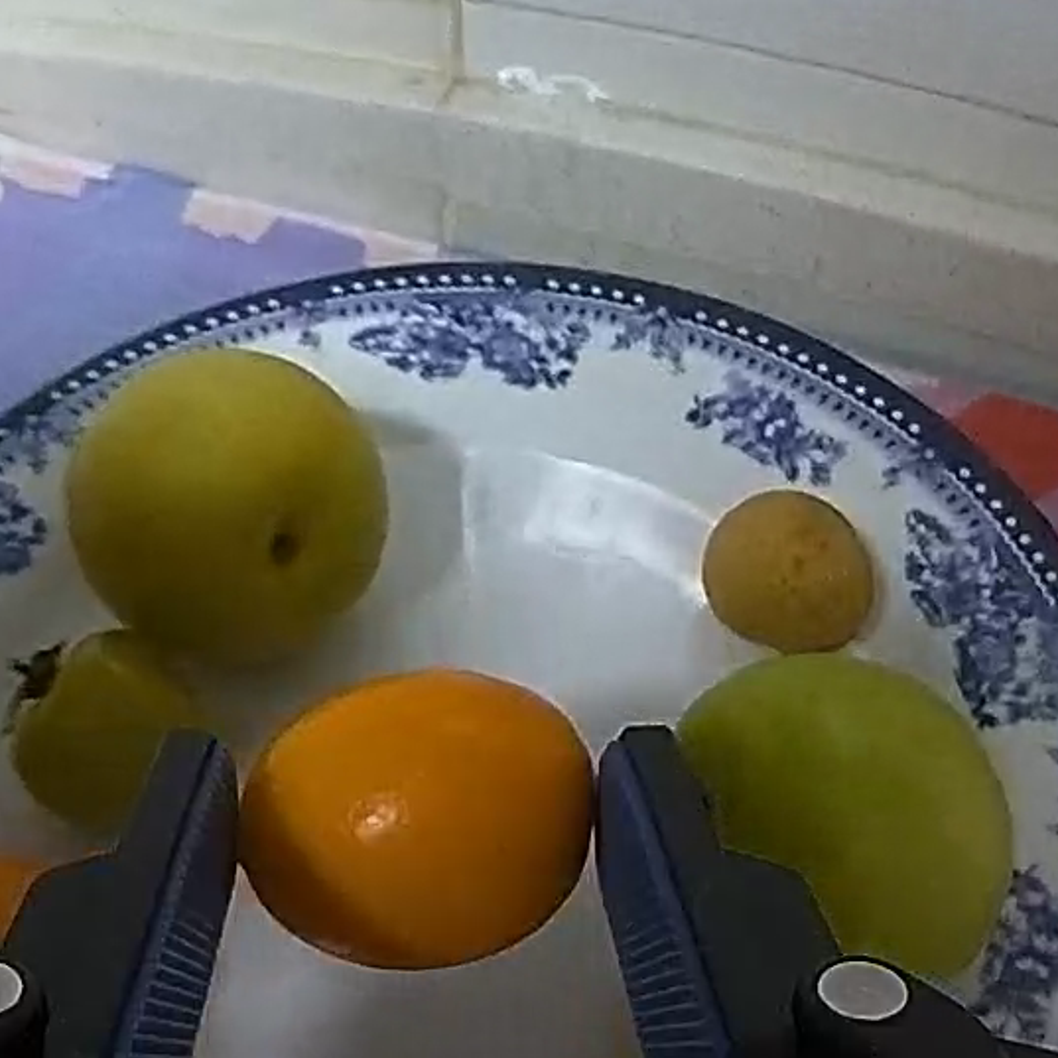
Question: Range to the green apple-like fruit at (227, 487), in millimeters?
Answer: Around 167 millimeters

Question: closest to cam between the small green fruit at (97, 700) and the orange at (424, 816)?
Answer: The orange

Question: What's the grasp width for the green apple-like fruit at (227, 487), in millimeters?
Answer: Around 46 millimeters

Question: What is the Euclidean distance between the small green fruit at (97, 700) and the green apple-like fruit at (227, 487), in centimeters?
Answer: Around 3.5 centimeters

